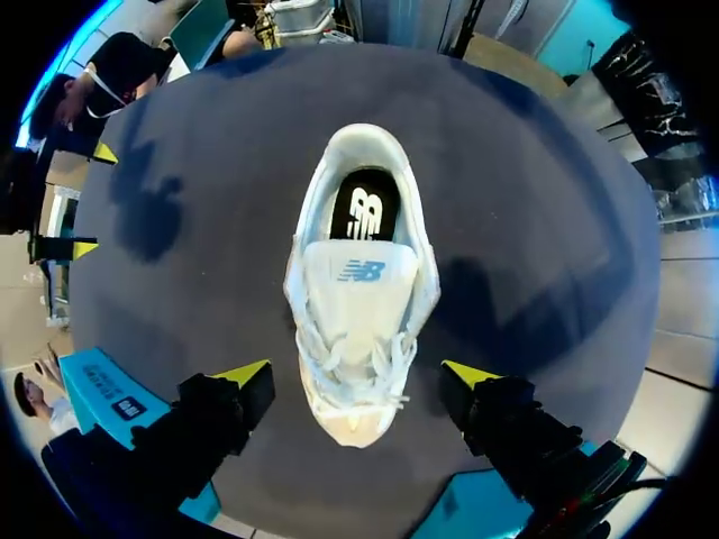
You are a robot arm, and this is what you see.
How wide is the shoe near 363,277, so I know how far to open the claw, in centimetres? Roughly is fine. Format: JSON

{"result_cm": 9}

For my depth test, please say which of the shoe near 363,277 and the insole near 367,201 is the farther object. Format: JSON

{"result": "insole"}

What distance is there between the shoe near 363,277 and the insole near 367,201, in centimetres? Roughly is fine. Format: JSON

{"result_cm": 7}

